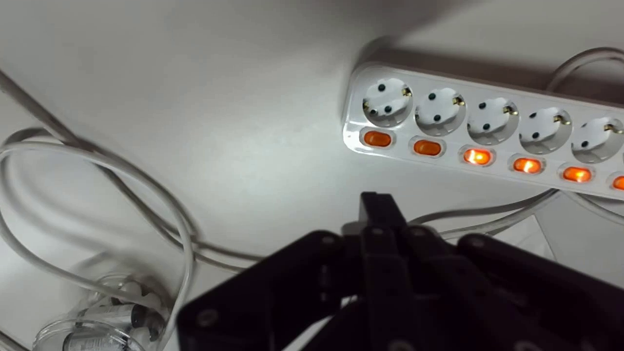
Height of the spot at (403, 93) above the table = 2.6 centimetres
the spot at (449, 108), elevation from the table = 2.8 centimetres
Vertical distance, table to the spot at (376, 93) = 2.5 centimetres
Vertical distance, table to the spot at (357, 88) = 4.1 centimetres
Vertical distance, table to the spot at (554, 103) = 4.5 centimetres
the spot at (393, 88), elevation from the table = 2.5 centimetres
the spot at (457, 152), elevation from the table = 4.3 centimetres
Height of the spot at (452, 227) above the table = 0.0 centimetres
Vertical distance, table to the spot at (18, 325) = 0.0 centimetres
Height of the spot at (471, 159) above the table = 4.4 centimetres
